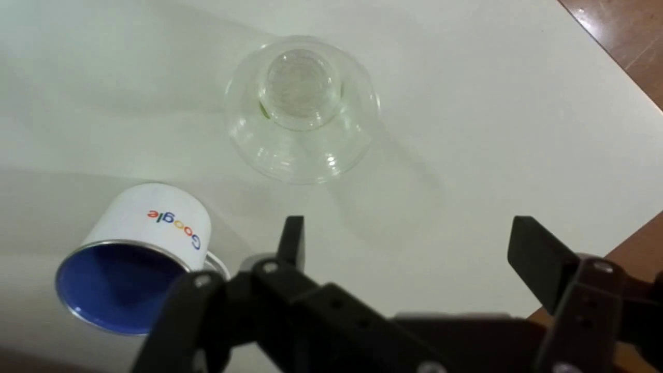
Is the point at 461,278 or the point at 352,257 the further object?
the point at 461,278

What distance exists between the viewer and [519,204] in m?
0.386

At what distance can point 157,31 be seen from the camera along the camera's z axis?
10.52 inches

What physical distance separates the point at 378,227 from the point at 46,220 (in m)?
0.305

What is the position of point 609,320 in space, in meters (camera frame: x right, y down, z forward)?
(0.062, 0.030, 0.085)

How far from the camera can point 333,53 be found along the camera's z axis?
287mm

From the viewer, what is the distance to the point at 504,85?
12.41 inches

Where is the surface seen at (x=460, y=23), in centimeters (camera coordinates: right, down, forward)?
(9.4, -12.4, 28.5)

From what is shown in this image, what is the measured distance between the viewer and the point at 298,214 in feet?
1.193

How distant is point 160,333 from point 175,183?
0.877 ft

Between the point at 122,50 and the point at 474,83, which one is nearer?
the point at 122,50

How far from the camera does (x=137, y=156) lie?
31.6 centimetres

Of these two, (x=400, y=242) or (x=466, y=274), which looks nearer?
(x=400, y=242)

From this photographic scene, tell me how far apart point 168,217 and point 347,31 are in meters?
0.197

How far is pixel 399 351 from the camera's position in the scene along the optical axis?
0.074 meters

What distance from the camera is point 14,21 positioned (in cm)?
25.5

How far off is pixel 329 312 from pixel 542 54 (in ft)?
1.002
